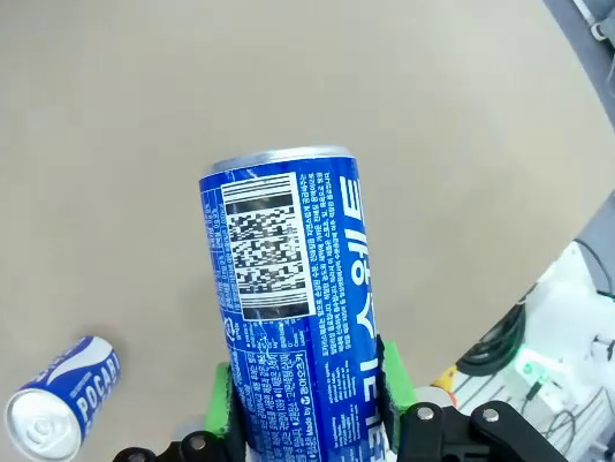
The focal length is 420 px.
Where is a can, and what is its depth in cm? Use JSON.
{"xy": [282, 210], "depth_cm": 11.3}
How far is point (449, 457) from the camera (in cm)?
10.1
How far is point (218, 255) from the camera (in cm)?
12.3
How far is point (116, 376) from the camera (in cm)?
32.2
